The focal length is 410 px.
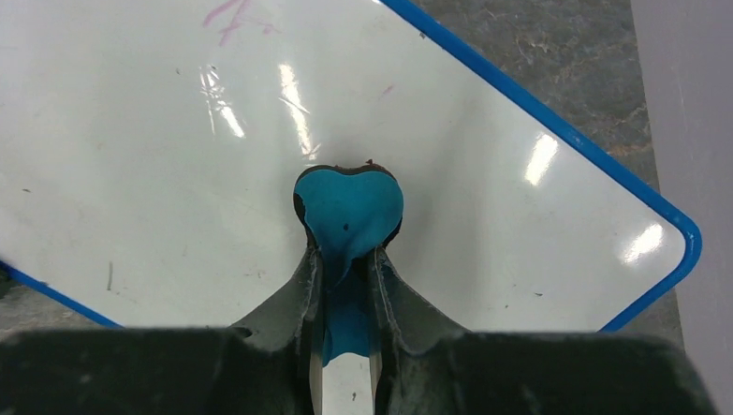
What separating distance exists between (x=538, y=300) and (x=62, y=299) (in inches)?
9.35

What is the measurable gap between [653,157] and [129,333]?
48.7cm

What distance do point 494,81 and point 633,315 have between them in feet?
0.408

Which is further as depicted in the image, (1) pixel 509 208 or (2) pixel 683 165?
(2) pixel 683 165

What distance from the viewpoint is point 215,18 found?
154 millimetres

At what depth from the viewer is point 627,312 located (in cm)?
18.5

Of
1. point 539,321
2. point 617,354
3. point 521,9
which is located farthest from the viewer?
point 521,9

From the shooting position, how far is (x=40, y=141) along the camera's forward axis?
0.170 m

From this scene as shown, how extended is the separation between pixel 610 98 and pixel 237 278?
39.4 centimetres

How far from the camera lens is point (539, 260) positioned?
0.591 feet

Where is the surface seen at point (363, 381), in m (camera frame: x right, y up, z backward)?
(-0.002, -0.097, -0.224)

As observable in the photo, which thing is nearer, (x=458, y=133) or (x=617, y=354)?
(x=617, y=354)

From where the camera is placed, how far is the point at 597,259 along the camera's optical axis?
17.7 cm

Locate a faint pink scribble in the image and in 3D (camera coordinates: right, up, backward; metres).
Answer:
(239,14), at (-0.049, 0.074, -0.153)

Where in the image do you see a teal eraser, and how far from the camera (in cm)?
(348, 210), 13.3 cm

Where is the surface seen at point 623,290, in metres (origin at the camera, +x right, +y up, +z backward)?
(0.113, -0.037, -0.181)

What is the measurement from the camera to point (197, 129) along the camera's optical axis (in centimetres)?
17.4

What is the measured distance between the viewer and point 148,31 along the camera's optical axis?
0.157 m

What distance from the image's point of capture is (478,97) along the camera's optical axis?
156 millimetres
